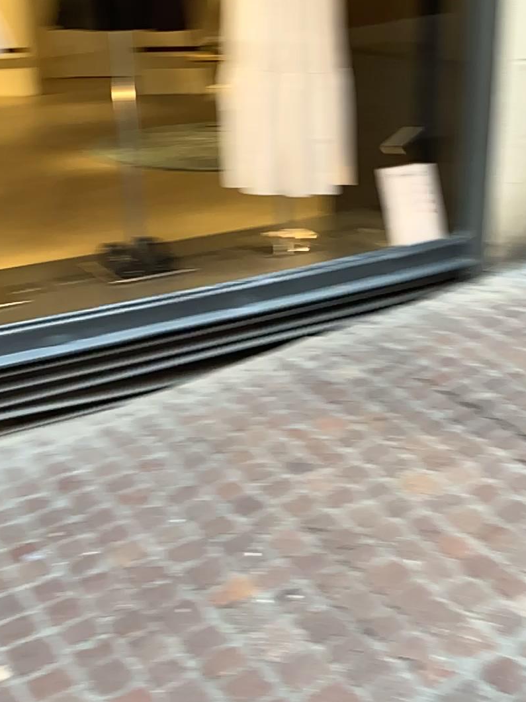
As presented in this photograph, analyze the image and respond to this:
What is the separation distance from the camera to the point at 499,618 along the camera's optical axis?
2.23 meters

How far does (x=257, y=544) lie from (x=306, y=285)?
1443mm

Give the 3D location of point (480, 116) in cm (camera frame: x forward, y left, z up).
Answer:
(394, -81, 87)

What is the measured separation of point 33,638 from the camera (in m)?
2.33

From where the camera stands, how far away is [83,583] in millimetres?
2508

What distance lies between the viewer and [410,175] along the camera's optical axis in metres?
4.03

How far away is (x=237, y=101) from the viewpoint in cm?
377

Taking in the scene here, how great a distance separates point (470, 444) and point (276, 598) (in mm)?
811

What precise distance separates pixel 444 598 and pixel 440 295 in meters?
1.82

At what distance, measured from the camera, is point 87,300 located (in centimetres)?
359

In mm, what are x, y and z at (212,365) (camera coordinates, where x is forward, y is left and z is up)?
(3587, 172, -48)

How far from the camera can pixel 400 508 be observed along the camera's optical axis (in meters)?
2.65

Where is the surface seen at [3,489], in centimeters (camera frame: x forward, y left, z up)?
(296, 72, -38)

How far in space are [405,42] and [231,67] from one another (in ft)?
2.77

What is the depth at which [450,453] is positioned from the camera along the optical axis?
2867mm

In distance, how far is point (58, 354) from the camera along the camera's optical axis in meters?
3.35
